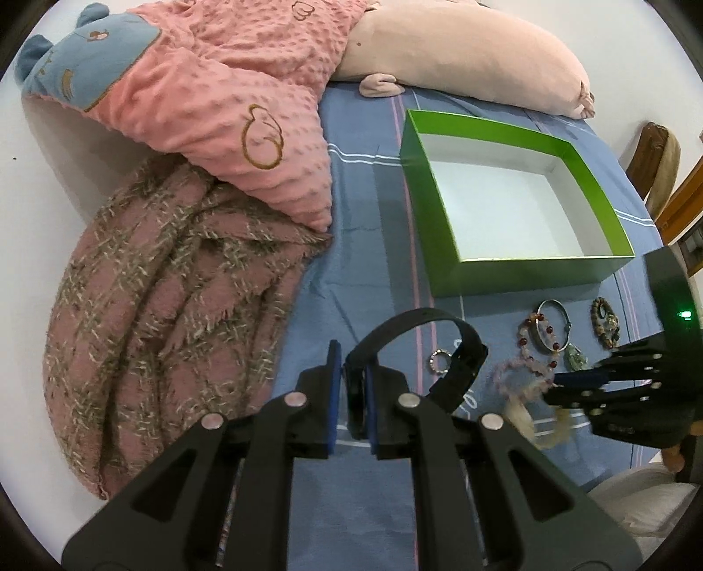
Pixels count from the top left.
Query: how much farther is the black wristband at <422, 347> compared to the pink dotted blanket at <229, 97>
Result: 3.1 inches.
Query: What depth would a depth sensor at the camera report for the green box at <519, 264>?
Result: 7.5 inches.
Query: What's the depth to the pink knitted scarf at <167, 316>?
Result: 6.1 inches.
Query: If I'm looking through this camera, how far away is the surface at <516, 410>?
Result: 7.0 inches.
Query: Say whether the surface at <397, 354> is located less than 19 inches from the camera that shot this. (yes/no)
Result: Yes.
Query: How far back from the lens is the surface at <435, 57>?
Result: 13.6 inches.
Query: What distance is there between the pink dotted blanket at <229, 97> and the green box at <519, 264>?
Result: 10.3 inches.
